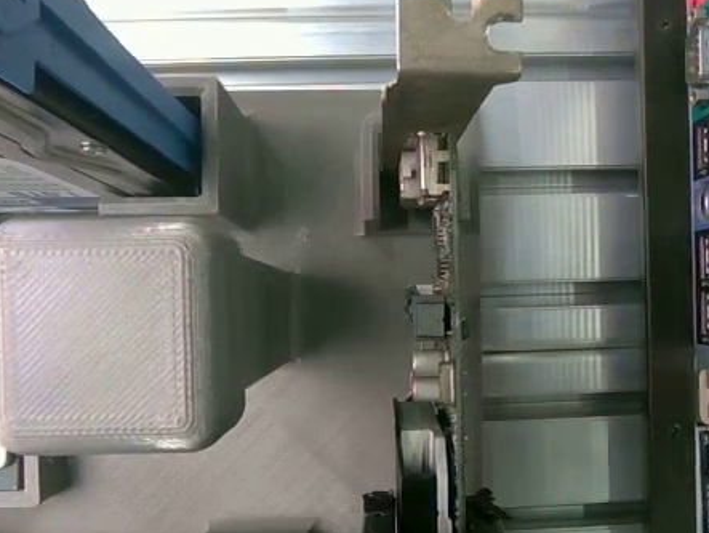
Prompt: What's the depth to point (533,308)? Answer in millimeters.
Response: 219 mm.

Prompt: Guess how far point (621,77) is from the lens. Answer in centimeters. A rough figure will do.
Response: 22 cm.

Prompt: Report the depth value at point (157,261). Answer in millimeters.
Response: 76 mm.

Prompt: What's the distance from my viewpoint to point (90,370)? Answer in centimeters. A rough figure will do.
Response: 8 cm.

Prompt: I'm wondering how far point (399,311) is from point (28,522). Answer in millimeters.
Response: 145 mm.

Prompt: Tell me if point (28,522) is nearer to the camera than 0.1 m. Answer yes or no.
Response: No.

